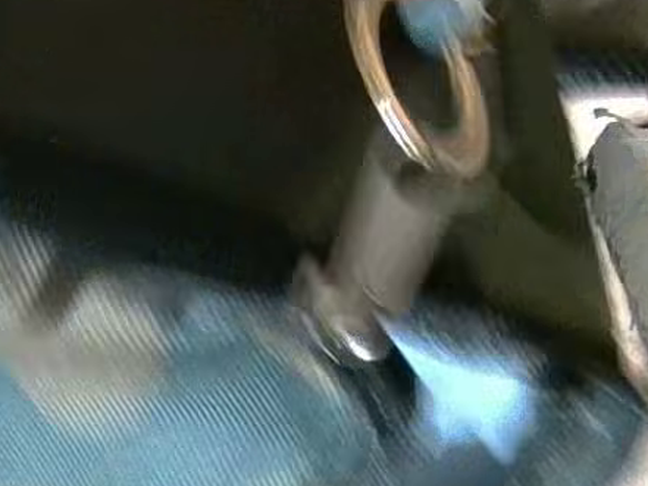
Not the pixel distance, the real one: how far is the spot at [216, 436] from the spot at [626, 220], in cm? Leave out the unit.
7.3
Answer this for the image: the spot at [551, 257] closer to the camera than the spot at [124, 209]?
no
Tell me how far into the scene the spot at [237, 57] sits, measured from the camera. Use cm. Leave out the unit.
14.7
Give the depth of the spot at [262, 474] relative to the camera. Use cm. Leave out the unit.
16.3
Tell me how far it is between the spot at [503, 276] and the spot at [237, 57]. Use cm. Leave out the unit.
5.2
